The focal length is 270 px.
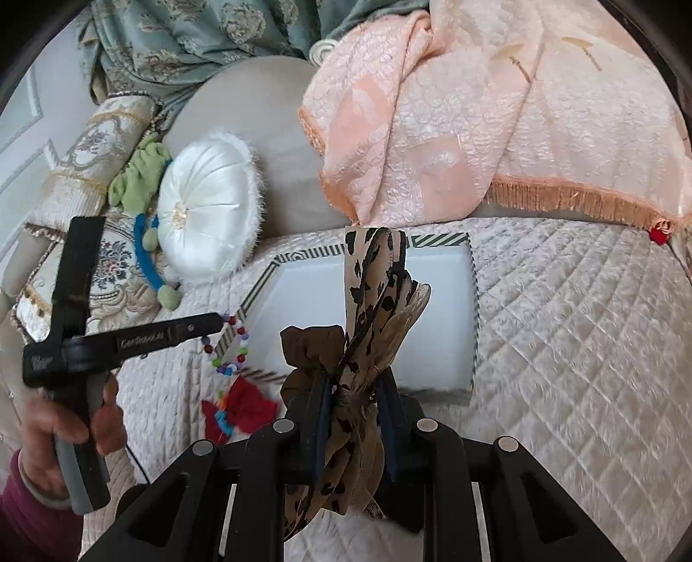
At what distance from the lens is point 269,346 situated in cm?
35.7

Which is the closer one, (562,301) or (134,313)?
(562,301)

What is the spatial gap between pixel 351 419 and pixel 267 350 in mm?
273

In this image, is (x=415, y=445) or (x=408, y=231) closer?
(x=415, y=445)

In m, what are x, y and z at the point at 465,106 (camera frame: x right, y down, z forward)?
(0.177, -0.304, 0.291)

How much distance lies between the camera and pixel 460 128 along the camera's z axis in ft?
1.023

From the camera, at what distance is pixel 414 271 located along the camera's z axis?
36.3cm

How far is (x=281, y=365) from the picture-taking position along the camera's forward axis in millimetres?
327

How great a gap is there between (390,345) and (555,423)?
0.635 ft

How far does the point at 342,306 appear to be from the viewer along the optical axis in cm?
36.3

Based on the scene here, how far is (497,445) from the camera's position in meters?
0.063

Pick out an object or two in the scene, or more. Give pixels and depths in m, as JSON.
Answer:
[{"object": "leopard-print bow scrunchie", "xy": [372, 293], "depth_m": 0.107}]

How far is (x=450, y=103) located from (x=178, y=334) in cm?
46.0

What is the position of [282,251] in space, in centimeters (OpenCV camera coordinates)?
(-14.7, -12.4, 57.3)

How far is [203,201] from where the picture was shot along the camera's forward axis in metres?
0.492

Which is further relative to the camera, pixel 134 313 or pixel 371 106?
pixel 134 313

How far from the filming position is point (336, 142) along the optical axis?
405 millimetres

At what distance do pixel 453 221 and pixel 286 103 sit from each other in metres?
0.422
